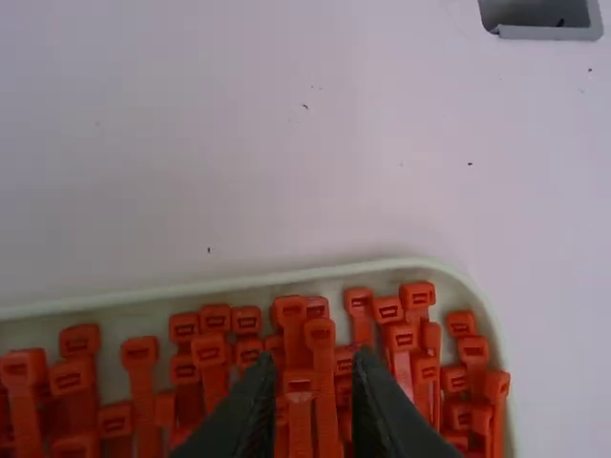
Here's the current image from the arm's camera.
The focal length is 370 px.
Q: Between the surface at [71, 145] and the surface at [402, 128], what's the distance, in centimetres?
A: 11.8 centimetres.
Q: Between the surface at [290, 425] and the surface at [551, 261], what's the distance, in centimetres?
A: 12.6 centimetres.
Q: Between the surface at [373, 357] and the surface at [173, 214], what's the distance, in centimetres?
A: 8.0 centimetres.
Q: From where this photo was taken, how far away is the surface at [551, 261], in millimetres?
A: 157 millimetres.
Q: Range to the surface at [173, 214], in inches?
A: 4.9 inches.
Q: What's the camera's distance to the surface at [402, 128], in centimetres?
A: 14.9 centimetres.
